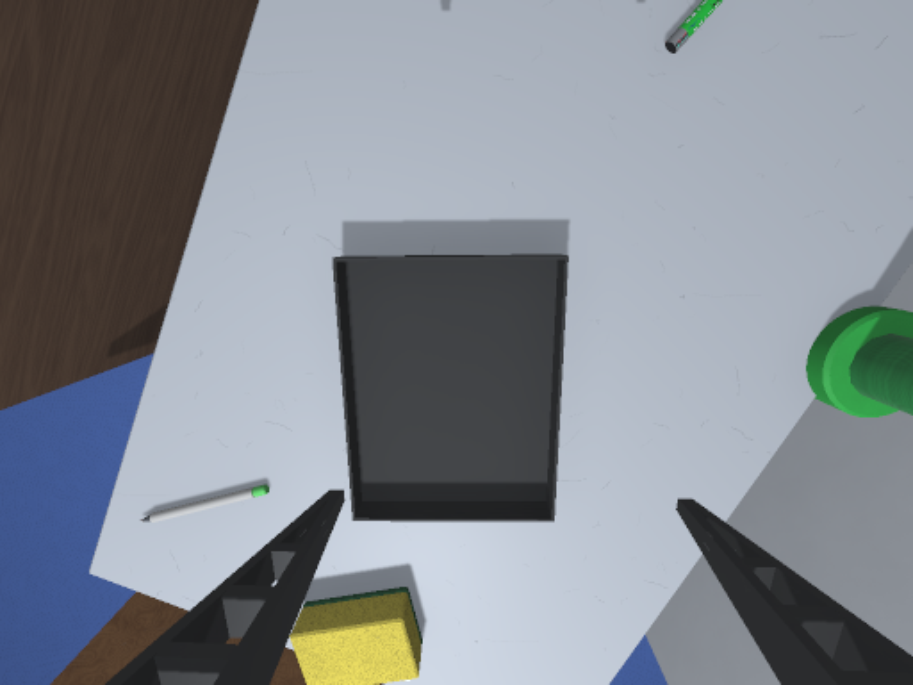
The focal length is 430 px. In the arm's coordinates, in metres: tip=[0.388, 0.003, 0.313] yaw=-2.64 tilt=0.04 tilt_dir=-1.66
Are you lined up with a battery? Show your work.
Battery: pixel (690, 24)
Spot straight below the gripper: (481, 338)
Gap right in the image: about 0.140 m
Gap up in the image: about 0.223 m
Image right, in the arm's axes = (cos(yaw), sin(yaw)) = (cos(-2.64), sin(-2.64)) = (-0.877, -0.481)
Image up, in the arm's axes = (-sin(yaw), cos(yaw)) = (0.481, -0.877)
Move = gap right * image right + gap up * image up = 0.140 * (-0.877, -0.481) + 0.223 * (0.481, -0.877) = (-0.016, -0.263) m
Goal = tip + move = (0.388, 0.003) + (-0.016, -0.263) = (0.372, -0.260) m
Distance to move = sqrt((-0.016)^2 + (-0.263)^2) = 0.263 m
Lined up (within 0.02 m)? 0.263 >= 0.02, so no
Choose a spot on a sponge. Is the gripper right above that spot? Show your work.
Sponge: pixel (359, 639)
Spot straight below the gripper: (481, 338)
Gap right in the image: about -0.109 m
Gap up in the image: about -0.273 m
Image right, in the arm's axes = (cos(yaw), sin(yaw)) = (cos(-2.64), sin(-2.64)) = (-0.877, -0.481)
Image up, in the arm's axes = (-sin(yaw), cos(yaw)) = (0.481, -0.877)
Move = gap right * image right + gap up * image up = -0.109 * (-0.877, -0.481) + (-0.273) * (0.481, -0.877) = (-0.036, 0.292) m
Goal = tip + move = (0.388, 0.003) + (-0.036, 0.292) = (0.352, 0.295) m
Distance to move = sqrt((-0.036)^2 + 0.292^2) = 0.294 m
Lined up (within 0.02 m)? 0.294 >= 0.02, so no
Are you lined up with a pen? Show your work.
Pen: pixel (207, 503)
Spot straight below the gripper: (481, 338)
Gap right in the image: about -0.250 m
Gap up in the image: about -0.156 m
Image right, in the arm's axes = (cos(yaw), sin(yaw)) = (cos(-2.64), sin(-2.64)) = (-0.877, -0.481)
Image up, in the arm's axes = (-sin(yaw), cos(yaw)) = (0.481, -0.877)
Move = gap right * image right + gap up * image up = -0.250 * (-0.877, -0.481) + (-0.156) * (0.481, -0.877) = (0.144, 0.257) m
Goal = tip + move = (0.388, 0.003) + (0.144, 0.257) = (0.532, 0.260) m
Distance to move = sqrt(0.144^2 + 0.257^2) = 0.295 m
Lined up (within 0.02 m)? 0.295 >= 0.02, so no
